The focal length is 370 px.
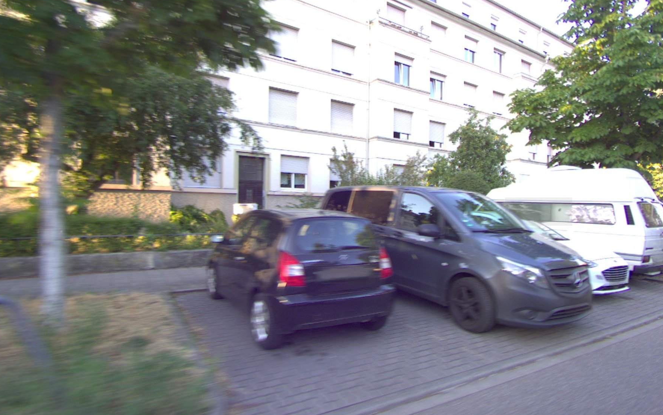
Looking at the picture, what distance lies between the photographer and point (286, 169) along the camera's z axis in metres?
17.9

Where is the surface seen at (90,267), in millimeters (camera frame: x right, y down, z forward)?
(-4990, 1195, 7561)

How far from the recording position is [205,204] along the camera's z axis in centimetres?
1554

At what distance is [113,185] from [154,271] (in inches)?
292

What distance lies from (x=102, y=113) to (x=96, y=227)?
2.37 meters

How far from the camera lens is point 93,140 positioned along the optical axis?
28.4ft

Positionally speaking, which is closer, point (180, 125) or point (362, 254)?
point (362, 254)

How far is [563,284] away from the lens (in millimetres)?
4498

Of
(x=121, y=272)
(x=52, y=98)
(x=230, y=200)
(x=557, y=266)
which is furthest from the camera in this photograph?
(x=230, y=200)

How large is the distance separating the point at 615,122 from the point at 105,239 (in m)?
13.0

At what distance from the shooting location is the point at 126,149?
9.88 meters

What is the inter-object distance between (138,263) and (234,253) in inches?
184

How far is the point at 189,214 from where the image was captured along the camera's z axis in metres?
14.4

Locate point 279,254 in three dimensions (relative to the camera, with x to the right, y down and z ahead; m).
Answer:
(-0.54, 0.47, 3.83)

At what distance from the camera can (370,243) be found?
13.8 ft

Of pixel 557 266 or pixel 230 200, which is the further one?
pixel 230 200

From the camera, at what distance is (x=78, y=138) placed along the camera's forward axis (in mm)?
7716

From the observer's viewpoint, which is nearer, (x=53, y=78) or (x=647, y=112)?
(x=53, y=78)

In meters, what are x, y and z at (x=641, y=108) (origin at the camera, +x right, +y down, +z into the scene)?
(7.29, -2.24, 8.75)

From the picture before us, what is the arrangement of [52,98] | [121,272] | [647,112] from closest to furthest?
1. [52,98]
2. [121,272]
3. [647,112]

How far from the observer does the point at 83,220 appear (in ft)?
25.1

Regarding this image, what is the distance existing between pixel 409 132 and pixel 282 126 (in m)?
7.97

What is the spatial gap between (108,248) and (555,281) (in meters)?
8.44
